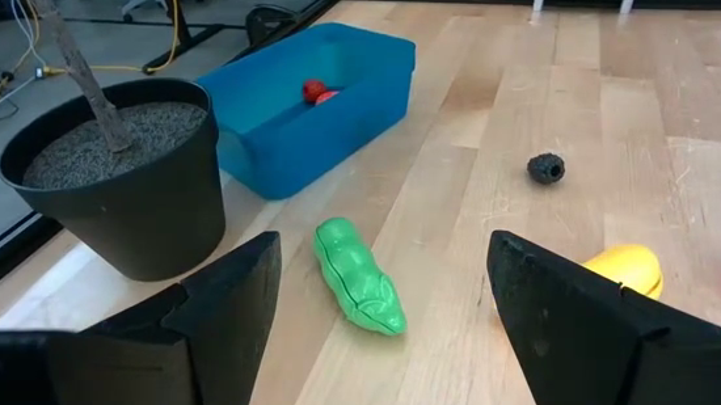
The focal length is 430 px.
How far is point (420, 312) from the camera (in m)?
0.242
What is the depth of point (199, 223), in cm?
27.4
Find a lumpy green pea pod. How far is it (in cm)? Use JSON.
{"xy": [361, 286], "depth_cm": 23.0}
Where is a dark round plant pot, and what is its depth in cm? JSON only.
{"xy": [144, 215], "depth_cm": 23.6}
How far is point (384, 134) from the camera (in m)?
0.388
